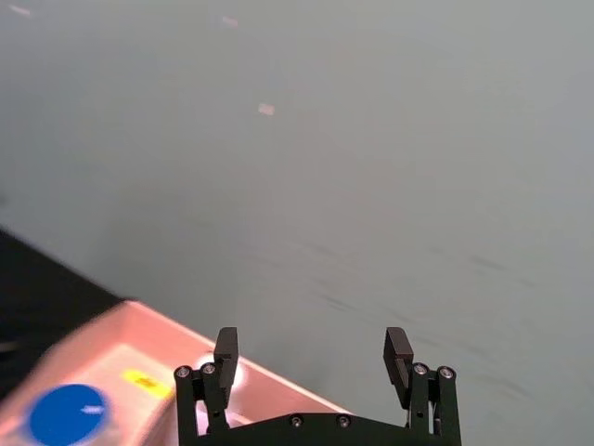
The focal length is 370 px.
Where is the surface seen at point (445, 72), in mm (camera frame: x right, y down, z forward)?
(157, -156, 377)

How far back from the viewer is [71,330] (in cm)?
50.2

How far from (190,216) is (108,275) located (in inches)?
8.09

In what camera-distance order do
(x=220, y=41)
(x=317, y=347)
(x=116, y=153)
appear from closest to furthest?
(x=220, y=41)
(x=317, y=347)
(x=116, y=153)

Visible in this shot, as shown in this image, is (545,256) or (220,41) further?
(220,41)

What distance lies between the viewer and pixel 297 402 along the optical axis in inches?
13.77

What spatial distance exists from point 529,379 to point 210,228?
43.9cm

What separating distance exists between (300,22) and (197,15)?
0.458ft

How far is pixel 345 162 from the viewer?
0.434 m

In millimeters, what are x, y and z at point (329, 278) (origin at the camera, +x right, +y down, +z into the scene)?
(44, 71, 474)

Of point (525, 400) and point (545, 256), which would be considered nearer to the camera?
point (545, 256)

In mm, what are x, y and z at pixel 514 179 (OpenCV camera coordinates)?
(229, -45, 378)

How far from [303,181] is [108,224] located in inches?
13.35

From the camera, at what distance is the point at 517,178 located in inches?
14.84

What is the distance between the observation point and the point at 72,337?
1.051ft

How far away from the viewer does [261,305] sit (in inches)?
20.40

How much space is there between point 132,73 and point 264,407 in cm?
46.3

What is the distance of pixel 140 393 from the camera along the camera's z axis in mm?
350

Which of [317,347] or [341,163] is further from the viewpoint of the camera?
[317,347]

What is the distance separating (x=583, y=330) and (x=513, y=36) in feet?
1.027

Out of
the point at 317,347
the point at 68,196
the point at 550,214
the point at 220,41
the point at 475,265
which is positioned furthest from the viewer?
the point at 68,196

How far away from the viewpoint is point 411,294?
44.2 cm

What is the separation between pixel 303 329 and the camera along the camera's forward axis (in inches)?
19.79
